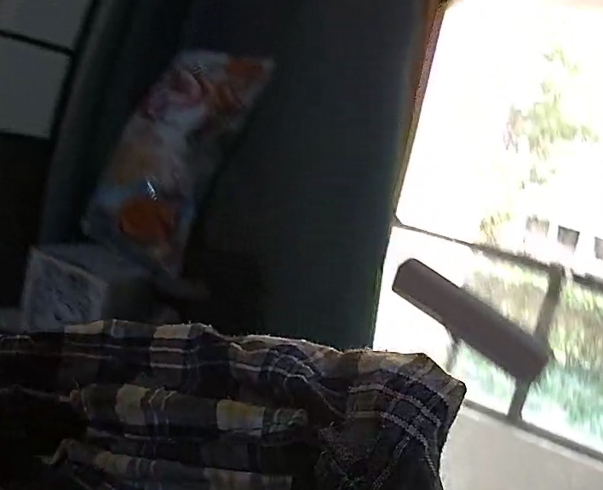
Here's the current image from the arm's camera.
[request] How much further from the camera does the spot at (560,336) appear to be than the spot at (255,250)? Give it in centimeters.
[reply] 107.6
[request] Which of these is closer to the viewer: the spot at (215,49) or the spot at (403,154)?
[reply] spot at (403,154)
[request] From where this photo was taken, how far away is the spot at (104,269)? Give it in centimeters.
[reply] 56.6
